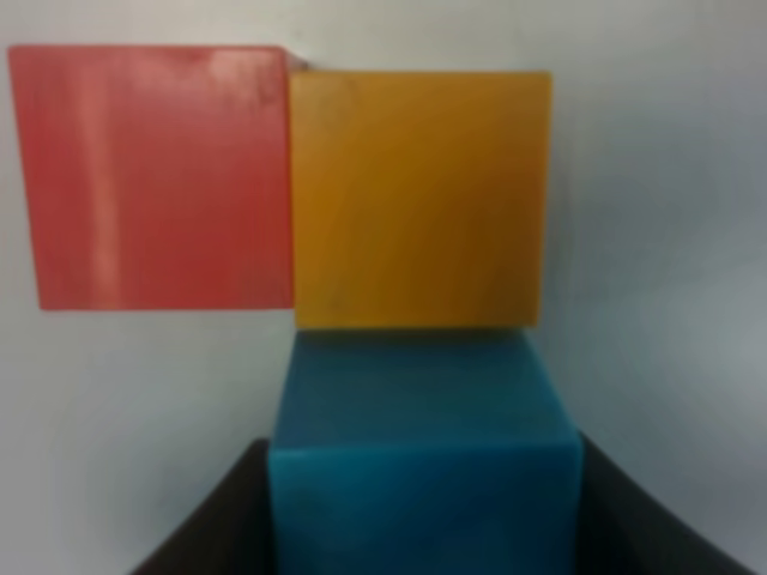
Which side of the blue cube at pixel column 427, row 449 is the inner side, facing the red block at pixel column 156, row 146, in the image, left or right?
left

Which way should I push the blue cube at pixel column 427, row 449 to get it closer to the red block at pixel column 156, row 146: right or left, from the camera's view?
left

